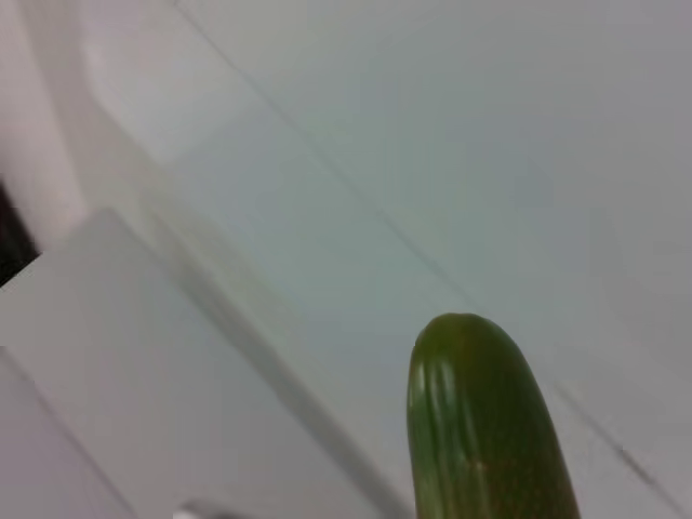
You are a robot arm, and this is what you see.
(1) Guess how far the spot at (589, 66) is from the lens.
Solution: 0.35 m
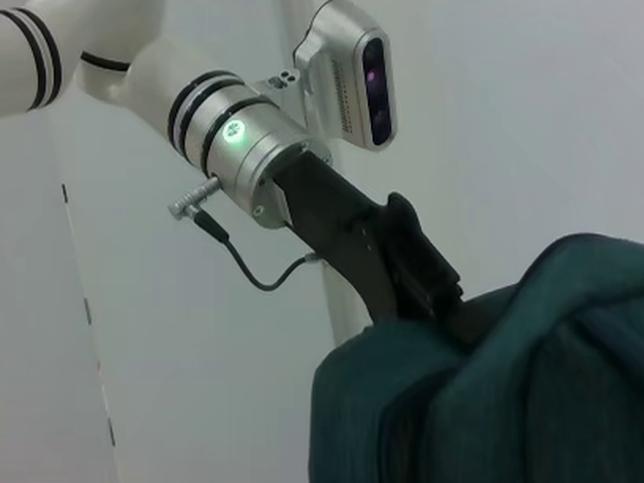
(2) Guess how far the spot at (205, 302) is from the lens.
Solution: 1.42 m
